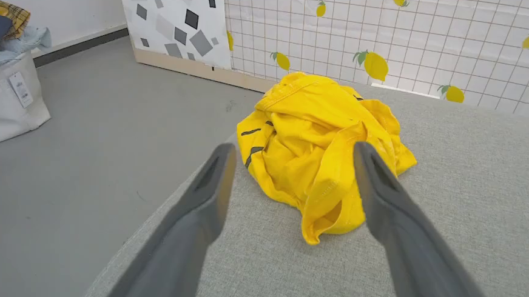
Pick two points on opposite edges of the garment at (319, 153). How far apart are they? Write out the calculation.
Physical size ≈ 14.9 cm
Opposite edges: (269, 196), (379, 102)
Size in pixels = √((379 - 269)² + (196 - 102)²) = 145 px
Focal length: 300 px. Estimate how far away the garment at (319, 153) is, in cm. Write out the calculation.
Distance from the camera = focal length · physical size / size in pixels = 300 · 14.9 / 145 = 30.8 cm
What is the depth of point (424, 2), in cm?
84.2
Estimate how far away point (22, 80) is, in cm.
96.3
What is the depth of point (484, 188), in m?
0.30
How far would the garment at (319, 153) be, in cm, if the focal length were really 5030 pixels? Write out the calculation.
Distance from the camera = focal length · physical size / size in pixels = 5030 · 14.9 / 145 = 516.9 cm
